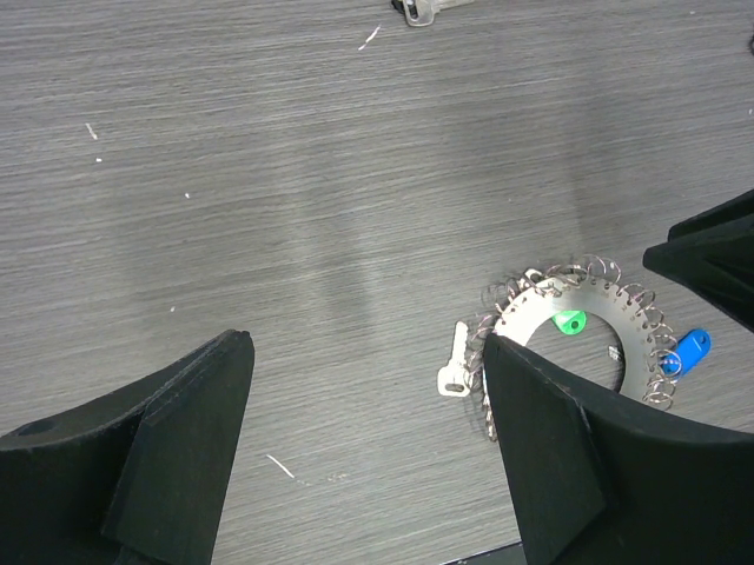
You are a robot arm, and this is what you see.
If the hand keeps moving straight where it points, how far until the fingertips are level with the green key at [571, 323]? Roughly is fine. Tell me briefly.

4 in along the approach axis.

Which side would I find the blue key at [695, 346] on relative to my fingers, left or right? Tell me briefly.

Easy: right.

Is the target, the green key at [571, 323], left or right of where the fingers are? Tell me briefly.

Right, judging by the image.

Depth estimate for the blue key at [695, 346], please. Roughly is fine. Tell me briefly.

14 in, roughly.

